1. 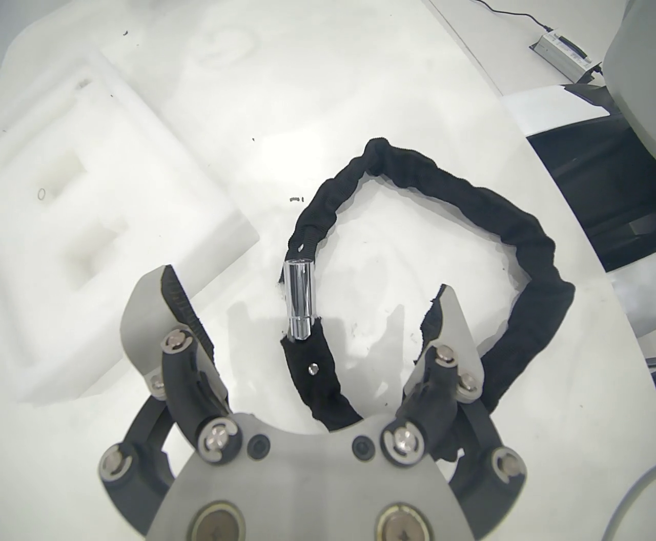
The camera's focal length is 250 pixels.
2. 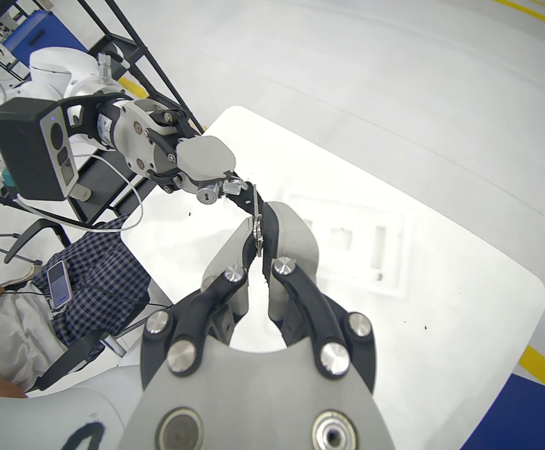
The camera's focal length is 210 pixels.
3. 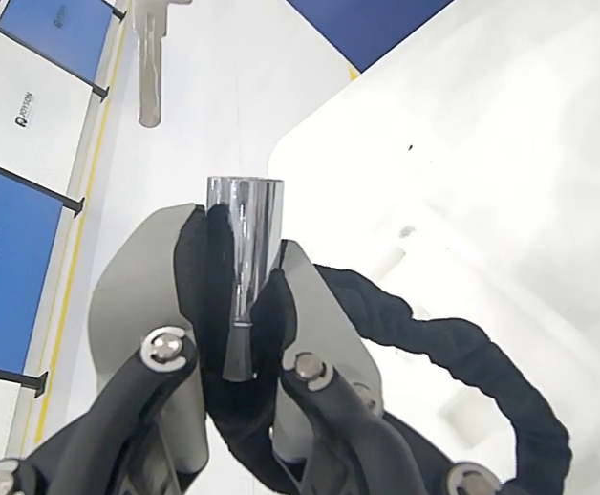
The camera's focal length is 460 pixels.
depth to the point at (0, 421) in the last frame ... 2357 mm
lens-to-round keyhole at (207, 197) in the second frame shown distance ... 180 mm
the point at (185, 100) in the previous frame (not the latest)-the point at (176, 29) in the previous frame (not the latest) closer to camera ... the point at (185, 100) in the previous frame (not the latest)
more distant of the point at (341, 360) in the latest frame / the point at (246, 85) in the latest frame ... the point at (246, 85) in the latest frame
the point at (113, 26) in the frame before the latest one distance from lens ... 2159 mm
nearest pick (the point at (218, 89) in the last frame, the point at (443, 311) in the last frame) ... the point at (443, 311) in the last frame
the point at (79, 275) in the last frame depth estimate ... 2967 mm
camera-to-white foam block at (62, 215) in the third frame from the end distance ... 190 mm
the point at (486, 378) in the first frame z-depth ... 147 mm
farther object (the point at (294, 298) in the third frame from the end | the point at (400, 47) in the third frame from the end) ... the point at (400, 47) in the third frame from the end
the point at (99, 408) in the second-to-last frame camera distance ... 298 mm
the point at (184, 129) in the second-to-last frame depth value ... 188 mm
